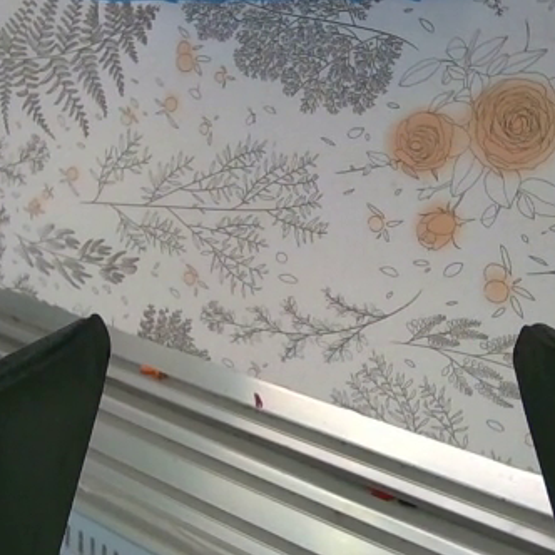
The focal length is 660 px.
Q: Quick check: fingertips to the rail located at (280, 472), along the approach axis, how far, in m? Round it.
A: Approx. 0.06 m.
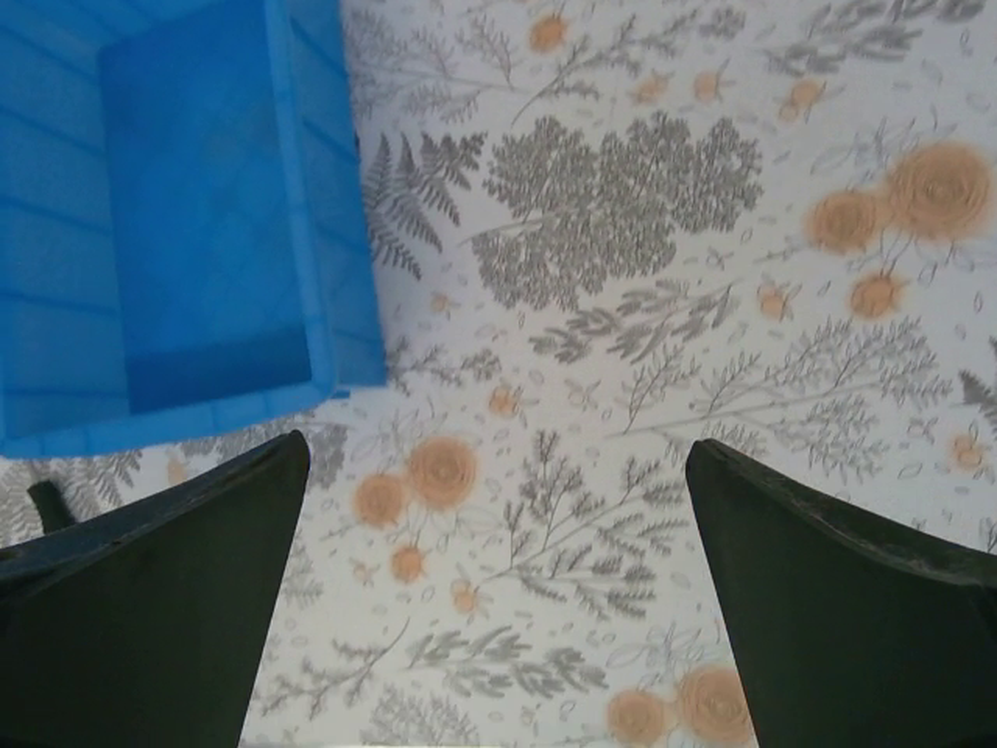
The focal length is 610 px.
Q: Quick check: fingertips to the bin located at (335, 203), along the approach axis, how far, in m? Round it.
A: Approx. 0.19 m.
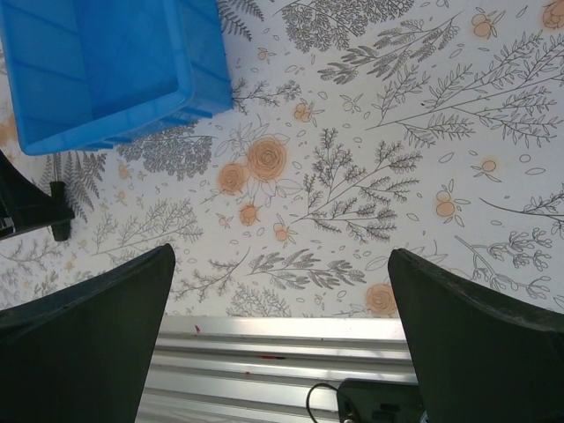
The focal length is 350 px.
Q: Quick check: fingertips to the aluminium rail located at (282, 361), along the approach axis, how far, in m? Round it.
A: Approx. 0.02 m.
